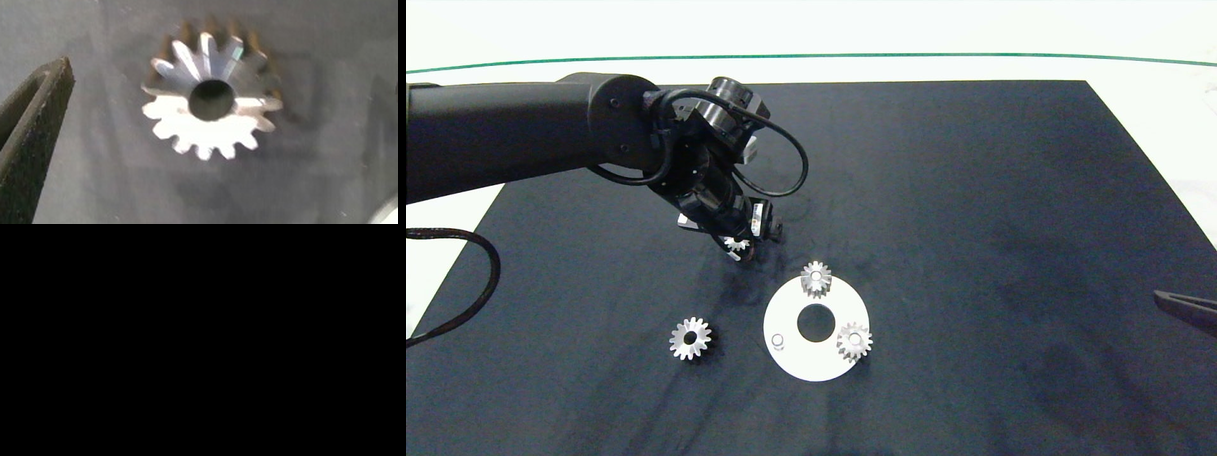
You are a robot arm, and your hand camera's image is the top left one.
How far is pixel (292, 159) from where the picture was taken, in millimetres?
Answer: Somewhere near 170 mm.
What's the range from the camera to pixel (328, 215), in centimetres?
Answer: Maybe 18.3 cm.
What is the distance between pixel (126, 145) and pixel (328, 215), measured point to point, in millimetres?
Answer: Just about 92 mm.
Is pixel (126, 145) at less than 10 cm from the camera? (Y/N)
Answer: N
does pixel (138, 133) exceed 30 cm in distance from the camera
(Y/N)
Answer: N
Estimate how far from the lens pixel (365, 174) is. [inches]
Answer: About 6.8 in.
